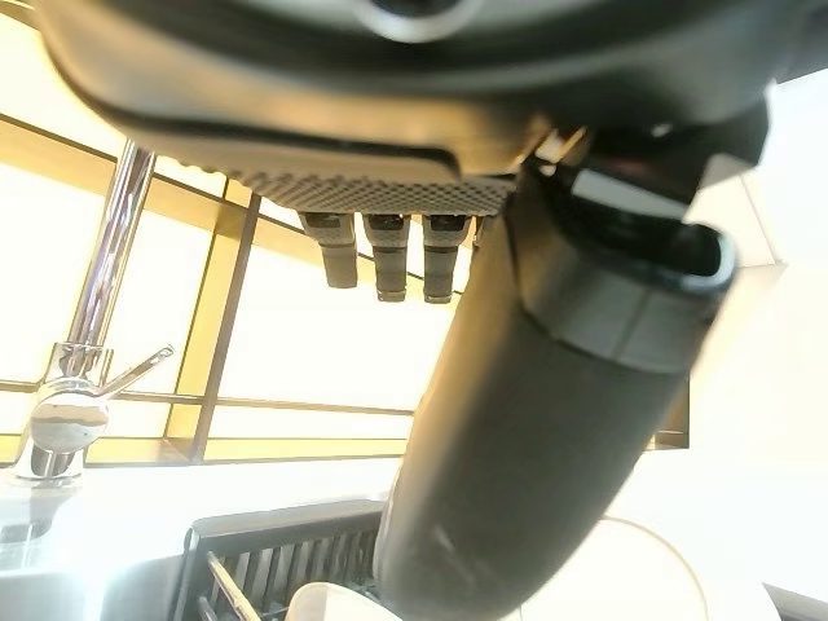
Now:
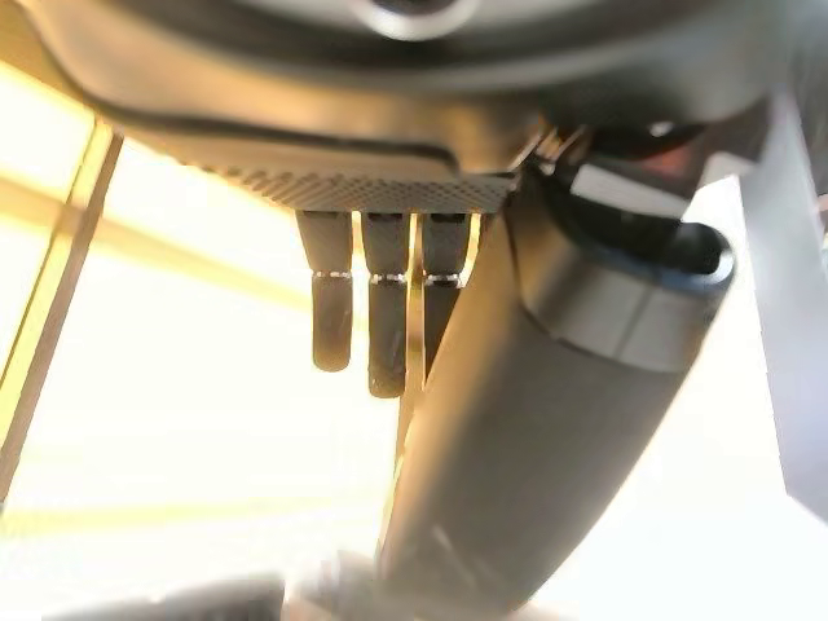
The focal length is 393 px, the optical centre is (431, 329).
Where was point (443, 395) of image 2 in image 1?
on the gripper
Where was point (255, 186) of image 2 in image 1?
on the gripper
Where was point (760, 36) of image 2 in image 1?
on the gripper
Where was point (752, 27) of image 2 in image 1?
on the gripper
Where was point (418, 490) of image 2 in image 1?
on the gripper
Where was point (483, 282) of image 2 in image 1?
on the gripper
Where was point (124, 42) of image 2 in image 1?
on the gripper
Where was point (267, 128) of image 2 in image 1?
on the gripper
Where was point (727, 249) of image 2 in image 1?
on the gripper
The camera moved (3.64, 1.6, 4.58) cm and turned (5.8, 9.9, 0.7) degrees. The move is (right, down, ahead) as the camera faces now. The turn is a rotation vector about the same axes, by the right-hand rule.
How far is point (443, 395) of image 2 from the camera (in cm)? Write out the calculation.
Same point in image 1: it moves with the camera, so can't triangulate
Depth ≈ 6.8 cm
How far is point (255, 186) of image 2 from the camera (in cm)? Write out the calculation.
Same point in image 1: it moves with the camera, so can't triangulate
Depth ≈ 6.9 cm
